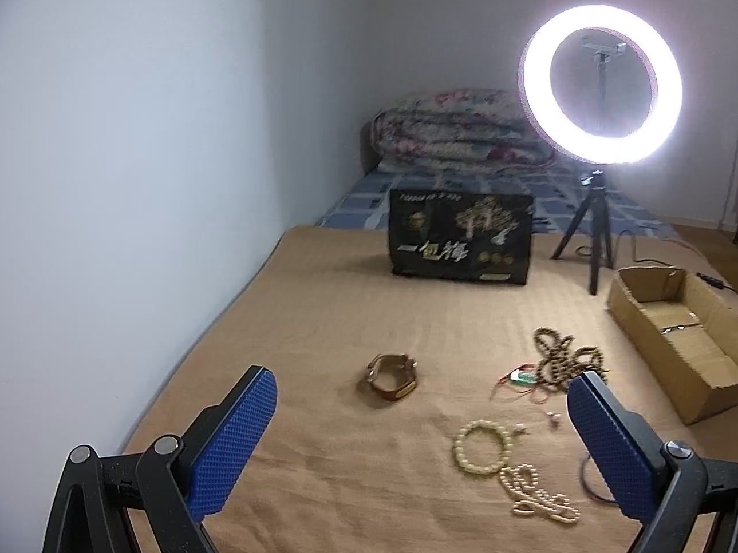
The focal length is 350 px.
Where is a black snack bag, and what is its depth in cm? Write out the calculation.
Pixel: (447, 234)
Edges: (388, 230), (531, 240)
Size in the image = √((531 − 388)² + (240 − 230)²) = 143 px
Actual size ≈ 23.2 cm
Distance = focal length × actual size / size in the image = 350 × 23.2 / 143 = 56.8 cm
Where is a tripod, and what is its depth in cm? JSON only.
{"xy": [596, 201], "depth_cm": 53.5}
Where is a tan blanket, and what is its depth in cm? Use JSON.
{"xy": [352, 482], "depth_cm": 27.6}
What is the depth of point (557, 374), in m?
0.378
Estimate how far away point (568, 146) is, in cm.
50.6
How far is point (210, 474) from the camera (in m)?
0.064
